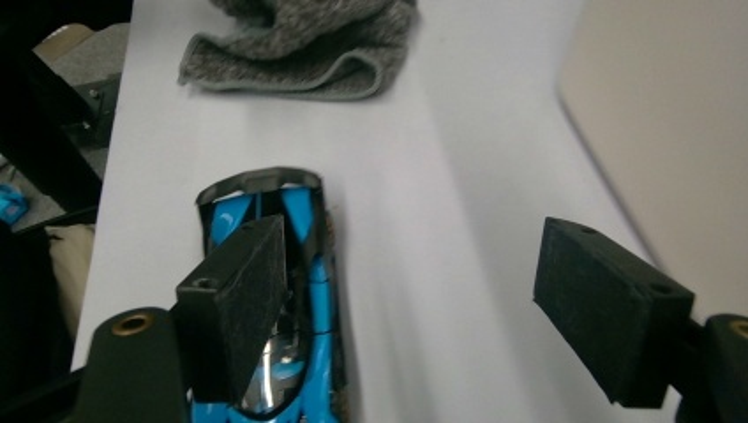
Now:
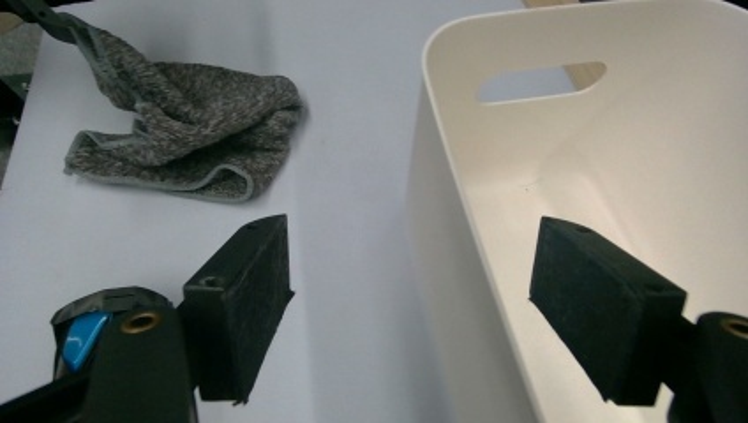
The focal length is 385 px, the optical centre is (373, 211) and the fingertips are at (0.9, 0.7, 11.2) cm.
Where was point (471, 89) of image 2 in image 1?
out of view
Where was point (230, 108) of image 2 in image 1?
out of view
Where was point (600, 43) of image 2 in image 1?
out of view
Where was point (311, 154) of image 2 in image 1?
[431, 52]
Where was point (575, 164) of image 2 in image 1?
out of view
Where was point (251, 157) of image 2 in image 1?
[374, 49]
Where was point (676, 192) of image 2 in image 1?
out of view
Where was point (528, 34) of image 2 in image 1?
out of view
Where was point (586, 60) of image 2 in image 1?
out of view
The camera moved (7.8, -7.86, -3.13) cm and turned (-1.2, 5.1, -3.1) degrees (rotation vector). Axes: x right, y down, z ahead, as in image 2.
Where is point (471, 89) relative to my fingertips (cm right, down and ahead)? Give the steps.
In image 1: out of view, so can't triangulate
Estimated depth ≈ 22.6 cm
Right of the camera = (x - centre x) × depth / focal length = (471 - 373) × 22.6 / 385 = 5.8 cm
Down from the camera = (y - centre y) × depth / focal length = (89 - 211) × 22.6 / 385 = -7.2 cm
From the fingertips = (right, down, depth) - fingertips = (5.8, -7.2, 22.6) - (0.9, 0.7, 11.2) = (4.9, -7.9, 11.4) cm
Is that point where the fingertips would close? no
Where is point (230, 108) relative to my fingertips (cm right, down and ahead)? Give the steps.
In image 1: out of view, so can't triangulate
Estimated depth ≈ 27.5 cm
Right of the camera = (x - centre x) × depth / focal length = (230 - 373) × 27.5 / 385 = -10.2 cm
Down from the camera = (y - centre y) × depth / focal length = (108 - 211) × 27.5 / 385 = -7.4 cm
From the fingertips = (right, down, depth) - fingertips = (-10.2, -7.4, 27.5) - (0.9, 0.7, 11.2) = (-11.1, -8.1, 16.3) cm
Is that point where the fingertips would close? no
